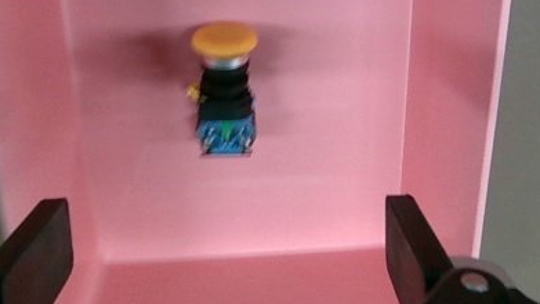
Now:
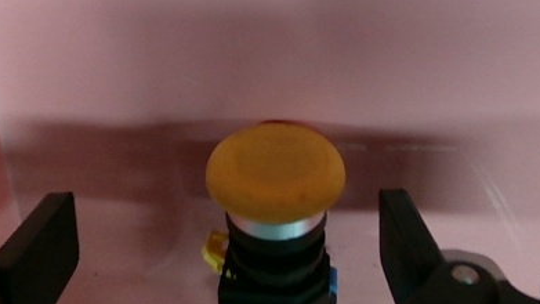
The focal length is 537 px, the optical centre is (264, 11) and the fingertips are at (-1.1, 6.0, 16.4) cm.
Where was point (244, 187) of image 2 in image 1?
[209, 48]
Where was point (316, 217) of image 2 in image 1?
[245, 57]
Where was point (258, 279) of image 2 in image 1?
[218, 95]
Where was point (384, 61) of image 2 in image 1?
out of view
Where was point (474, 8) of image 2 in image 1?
out of view
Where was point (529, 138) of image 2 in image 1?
[341, 28]
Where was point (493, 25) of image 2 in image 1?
out of view
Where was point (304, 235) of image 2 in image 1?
[240, 67]
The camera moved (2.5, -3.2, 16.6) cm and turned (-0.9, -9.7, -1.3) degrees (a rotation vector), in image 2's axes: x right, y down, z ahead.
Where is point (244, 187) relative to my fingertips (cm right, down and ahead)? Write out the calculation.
Same point in image 1: (209, 48)
Lens distortion: small
Corrected for the turn = (209, 48) rotated by (0.9, 9.7, 1.3) degrees = (299, 39)
Parallax in y = 39 − 187 = -148 px
Pixels from centre = 39 − 11 = 28 px
Depth = (focal length × move down − pixels from centre × move ahead) ÷ parallax = (537 × (-3.2) − 28 × 16.6) ÷ (-148) = (-1718.4 − 464.8) ÷ (-148) = -2183.2 ÷ (-148) = 14.8 cm
Right of the camera = (x − centre x) × depth ÷ focal length = (244 − 264) × 14.8 ÷ 537 = -0.6 cm
Down from the camera = (y − centre y) × depth ÷ focal length = (187 − 11) × 14.8 ÷ 537 = 4.9 cm
From the fingertips = (right, down, depth) − fingertips = (-0.6, 4.9, 14.8) − (-1.1, 6.0, 16.4) = (0.5, -1.1, -1.6) cm
Is that point where the fingertips would close? maybe
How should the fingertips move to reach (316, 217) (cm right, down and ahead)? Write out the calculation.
Same point in image 1: (245, 57)
Lens distortion: small
Corrected for the turn = (245, 57) rotated by (0.9, 9.7, 1.3) degrees = (335, 49)
Parallax in y = 49 − 217 = -168 px
Pixels from centre = 49 − 11 = 38 px
Depth = (focal length × move down − pixels from centre × move ahead) ÷ parallax = (537 × (-3.2) − 38 × 16.6) ÷ (-168) = (-1718.4 − 630.8) ÷ (-168) = -2349.2 ÷ (-168) = 14.0 cm
Right of the camera = (x − centre x) × depth ÷ focal length = (316 − 264) × 14.0 ÷ 537 = 1.4 cm
Down from the camera = (y − centre y) × depth ÷ focal length = (217 − 11) × 14.0 ÷ 537 = 5.4 cm
From the fingertips = (right, down, depth) − fingertips = (1.4, 5.4, 14.0) − (-1.1, 6.0, 16.4) = (2.5, -0.6, -2.4) cm
Is that point where the fingertips would close? maybe
